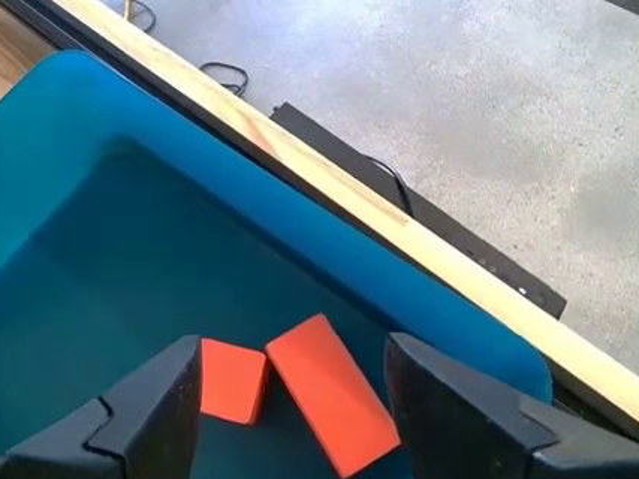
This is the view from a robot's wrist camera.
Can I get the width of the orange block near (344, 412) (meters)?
0.029 meters
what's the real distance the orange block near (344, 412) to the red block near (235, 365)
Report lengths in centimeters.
4.9 centimeters
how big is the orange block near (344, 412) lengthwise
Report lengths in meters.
0.060 meters
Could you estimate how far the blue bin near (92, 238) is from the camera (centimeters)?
27.0 centimeters
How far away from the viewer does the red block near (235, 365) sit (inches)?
8.2 inches
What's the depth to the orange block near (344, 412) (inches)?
7.6 inches
